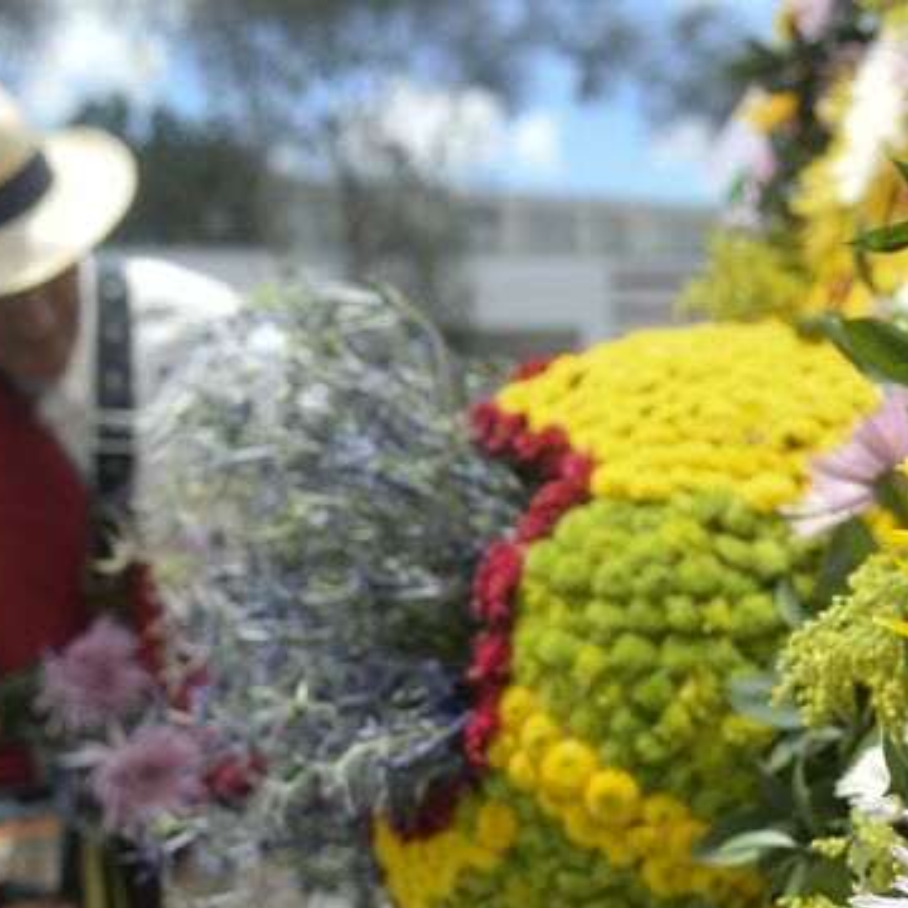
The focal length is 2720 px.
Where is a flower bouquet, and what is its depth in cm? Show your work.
Location: (319, 571)
Endpoints: (319, 283), (324, 889)
Size in the image = √((324 - 319)² + (889 - 283)²) = 606 px
Real size ≈ 42.2 cm
Distance from the camera = focal length × real size / size in the image = 2720 × 42.2 / 606 = 189.4 cm
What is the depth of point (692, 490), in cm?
175.9
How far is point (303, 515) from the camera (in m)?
1.87
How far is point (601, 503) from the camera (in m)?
1.77
